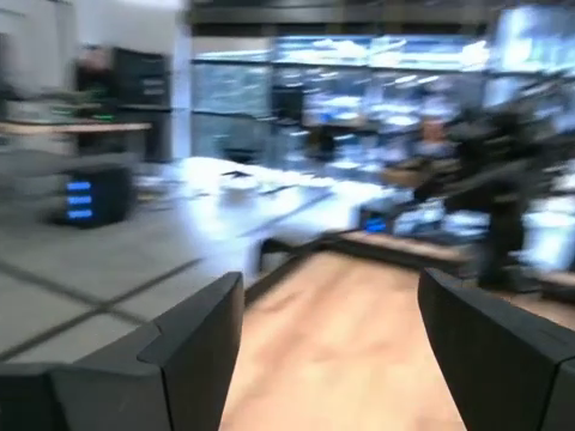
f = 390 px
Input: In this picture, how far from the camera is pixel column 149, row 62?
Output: Looks like 3936 millimetres.
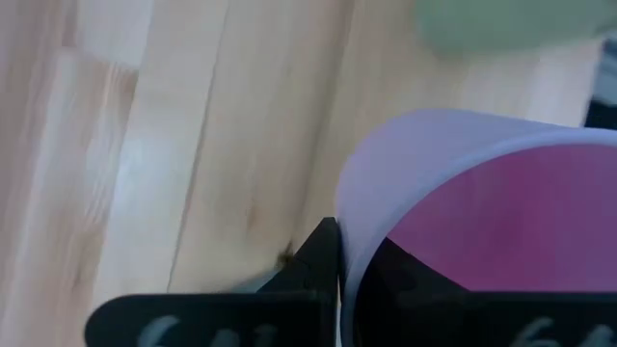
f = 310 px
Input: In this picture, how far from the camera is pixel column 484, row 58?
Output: Looks like 208 millimetres.
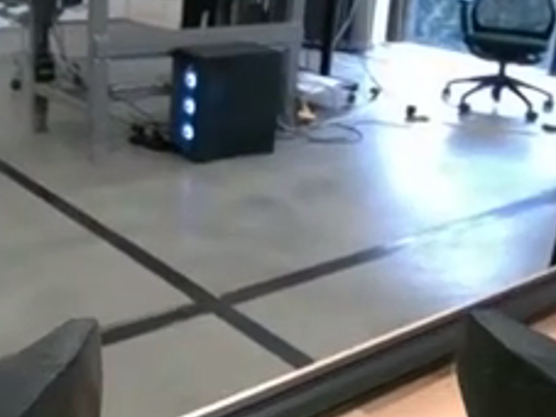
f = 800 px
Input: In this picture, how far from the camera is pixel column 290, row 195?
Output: Looks like 3221 millimetres.
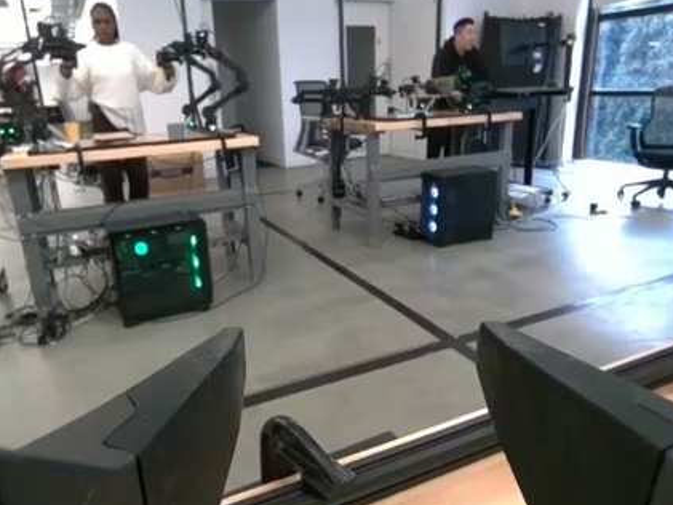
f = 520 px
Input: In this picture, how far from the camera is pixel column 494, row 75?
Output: Looks like 3710 millimetres.
